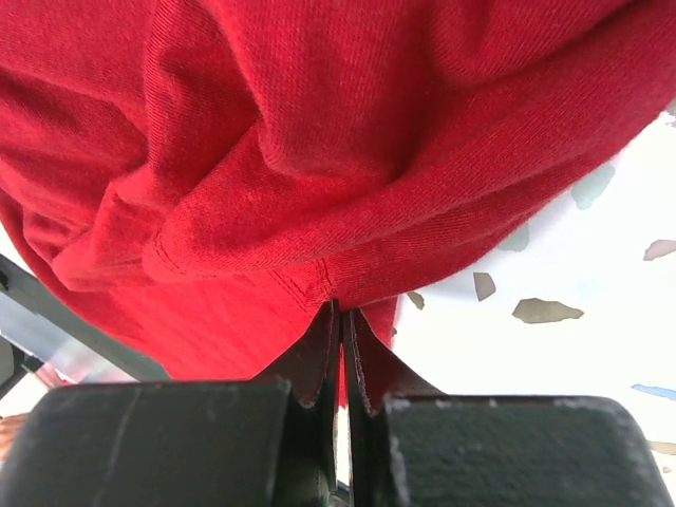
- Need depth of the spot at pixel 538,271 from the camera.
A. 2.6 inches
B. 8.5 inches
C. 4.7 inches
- C.
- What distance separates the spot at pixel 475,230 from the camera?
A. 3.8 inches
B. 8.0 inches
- A.
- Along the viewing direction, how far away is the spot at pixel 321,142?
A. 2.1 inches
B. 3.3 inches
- B.
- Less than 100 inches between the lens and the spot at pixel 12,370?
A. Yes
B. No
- A.
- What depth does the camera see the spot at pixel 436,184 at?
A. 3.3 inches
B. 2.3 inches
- A.
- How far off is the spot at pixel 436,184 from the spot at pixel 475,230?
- 0.7 inches
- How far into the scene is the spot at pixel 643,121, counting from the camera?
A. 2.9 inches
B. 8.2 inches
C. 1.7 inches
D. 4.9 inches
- A.
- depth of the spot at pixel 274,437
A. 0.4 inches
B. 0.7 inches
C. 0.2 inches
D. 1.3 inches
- D.
